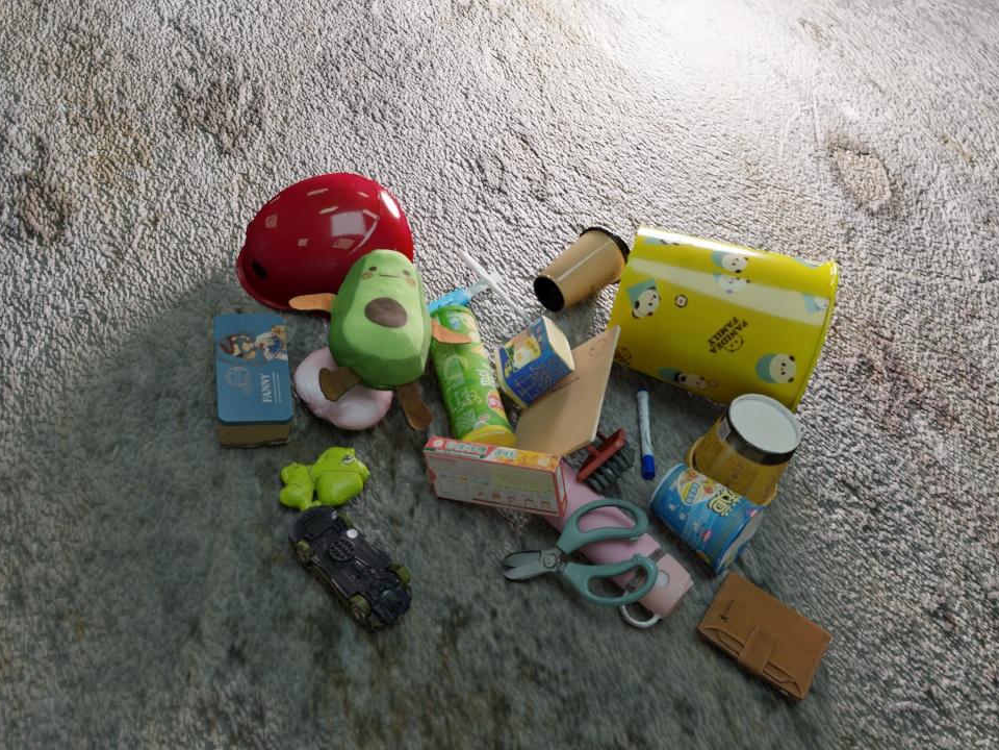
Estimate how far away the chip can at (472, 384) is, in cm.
119.4
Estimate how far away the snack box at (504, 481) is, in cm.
106.6
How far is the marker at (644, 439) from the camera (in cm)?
123.8
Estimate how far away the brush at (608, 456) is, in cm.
113.8
